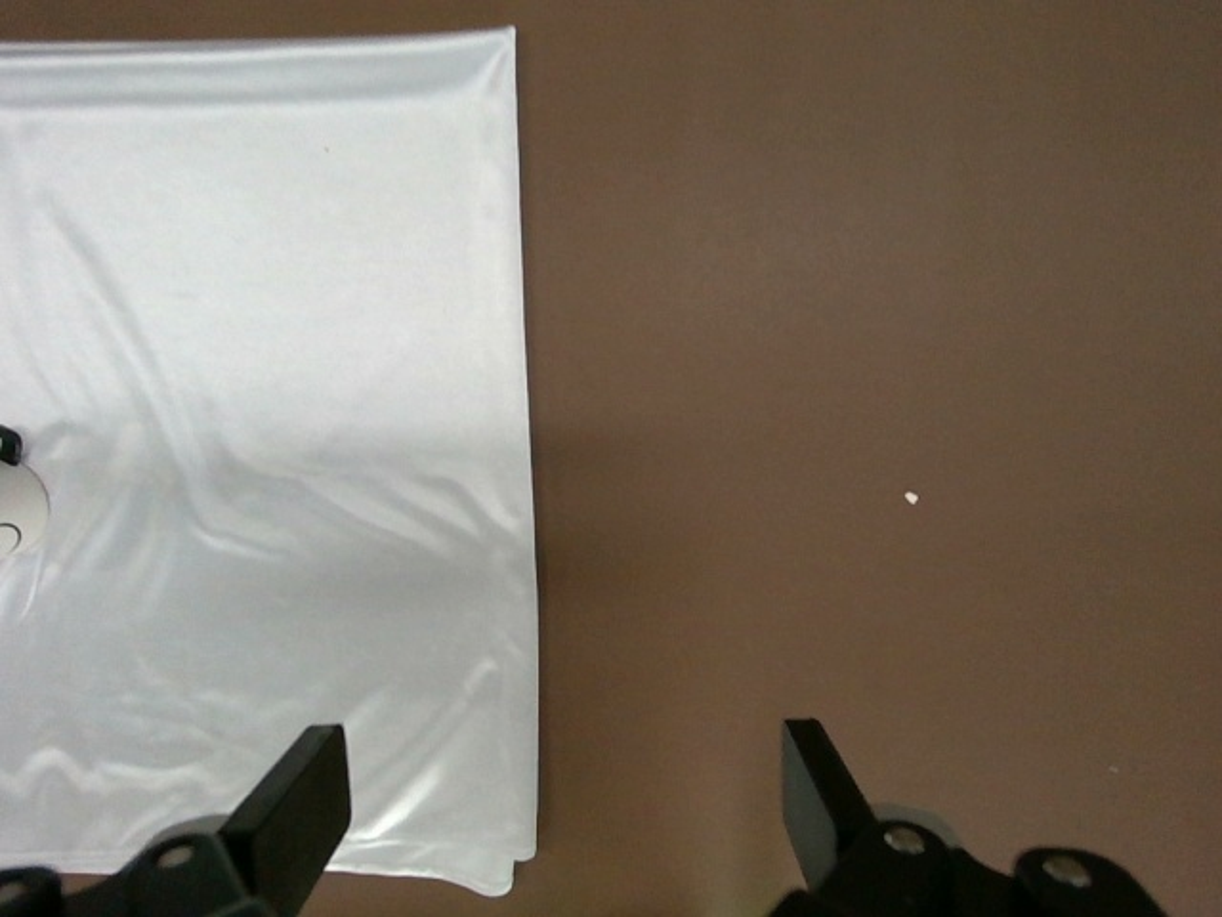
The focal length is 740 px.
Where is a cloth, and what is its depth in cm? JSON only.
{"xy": [264, 362], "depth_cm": 59.8}
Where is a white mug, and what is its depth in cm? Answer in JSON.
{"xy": [23, 495], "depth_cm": 60.8}
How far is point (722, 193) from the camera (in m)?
0.559
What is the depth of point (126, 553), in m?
0.631
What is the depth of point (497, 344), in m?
0.586
